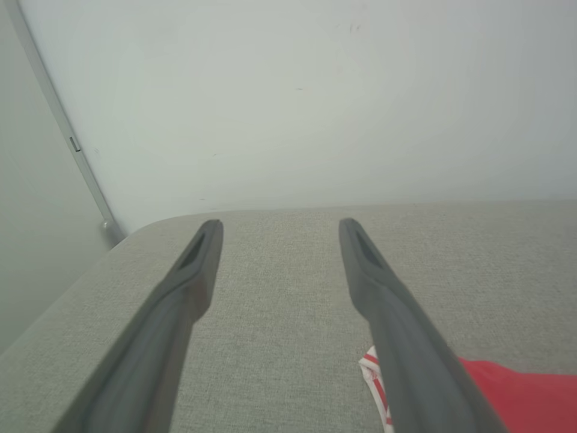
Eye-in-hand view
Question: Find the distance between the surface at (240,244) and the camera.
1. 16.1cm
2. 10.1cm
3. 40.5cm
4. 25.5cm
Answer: 3

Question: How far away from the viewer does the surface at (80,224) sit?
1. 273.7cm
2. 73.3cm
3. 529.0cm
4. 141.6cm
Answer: 2

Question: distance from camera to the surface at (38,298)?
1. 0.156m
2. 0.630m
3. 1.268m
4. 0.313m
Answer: 2

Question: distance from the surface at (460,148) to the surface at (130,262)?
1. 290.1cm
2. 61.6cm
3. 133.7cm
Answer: 2

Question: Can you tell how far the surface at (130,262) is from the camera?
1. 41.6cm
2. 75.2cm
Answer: 1

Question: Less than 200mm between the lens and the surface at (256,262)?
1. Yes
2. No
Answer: 2

